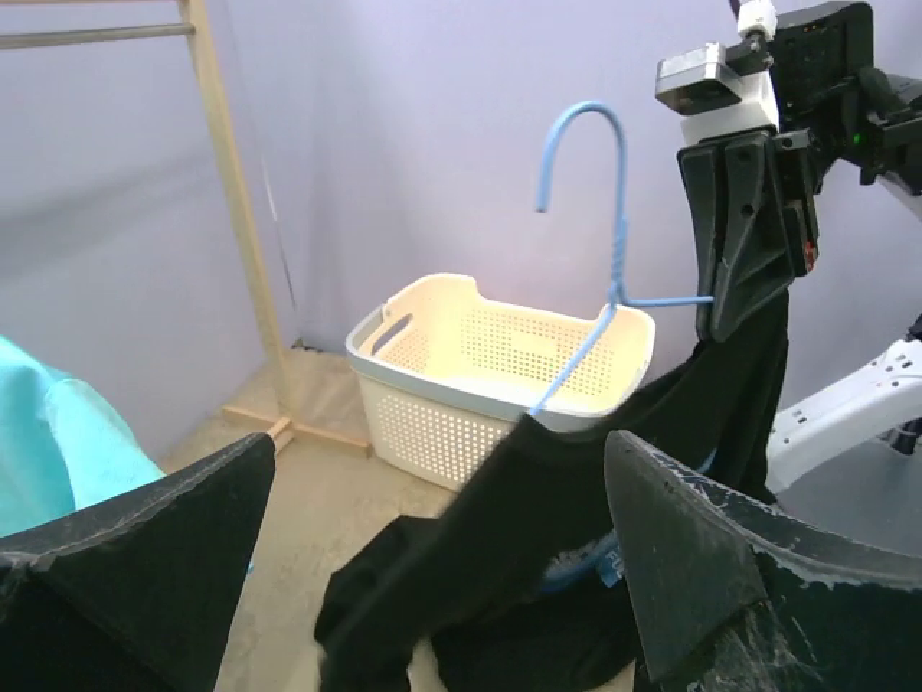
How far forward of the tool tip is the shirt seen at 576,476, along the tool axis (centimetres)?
7.5 centimetres
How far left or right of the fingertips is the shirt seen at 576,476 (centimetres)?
Right: 6.9 centimetres
